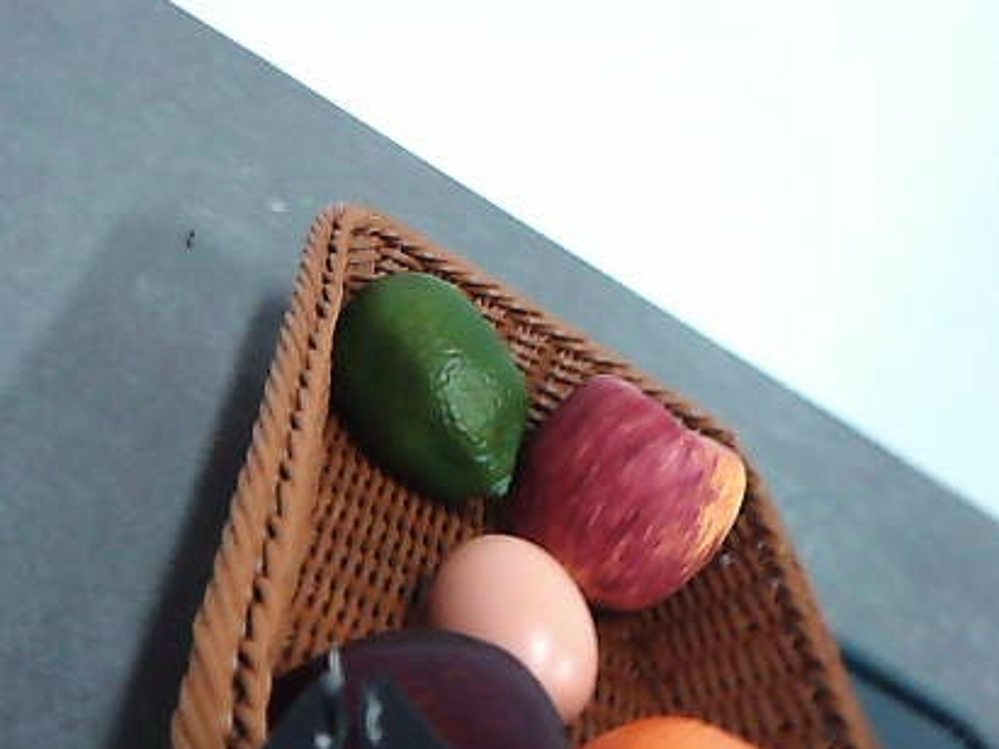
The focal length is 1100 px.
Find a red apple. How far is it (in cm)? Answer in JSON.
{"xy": [623, 492], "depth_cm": 34.9}
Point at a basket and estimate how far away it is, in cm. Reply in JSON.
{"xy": [285, 524], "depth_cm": 23.3}
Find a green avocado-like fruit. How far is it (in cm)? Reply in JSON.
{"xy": [429, 385], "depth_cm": 35.4}
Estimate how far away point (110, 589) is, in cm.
28.6
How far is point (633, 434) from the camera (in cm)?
35.2
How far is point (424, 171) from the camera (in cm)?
70.3
